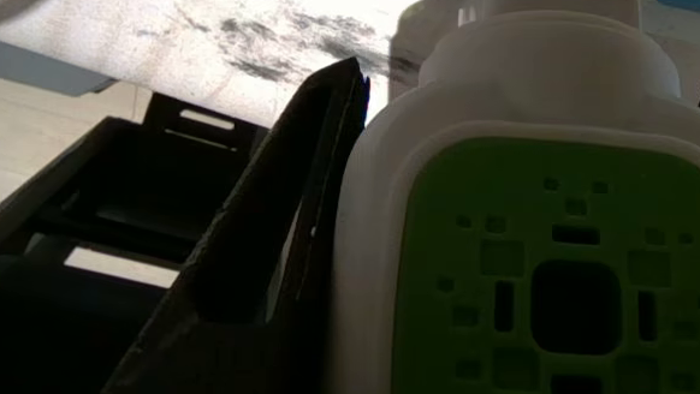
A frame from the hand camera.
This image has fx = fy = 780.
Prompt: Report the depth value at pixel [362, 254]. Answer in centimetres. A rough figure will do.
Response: About 8 centimetres.

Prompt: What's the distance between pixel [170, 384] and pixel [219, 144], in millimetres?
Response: That's roughly 672 millimetres.

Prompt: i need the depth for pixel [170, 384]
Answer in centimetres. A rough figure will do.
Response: I'd estimate 8 centimetres.

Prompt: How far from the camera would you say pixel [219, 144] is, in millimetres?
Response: Roughly 739 millimetres.

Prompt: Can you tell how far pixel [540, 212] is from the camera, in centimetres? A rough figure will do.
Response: It's about 8 centimetres away.

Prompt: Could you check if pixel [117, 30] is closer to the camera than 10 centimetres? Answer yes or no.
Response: no

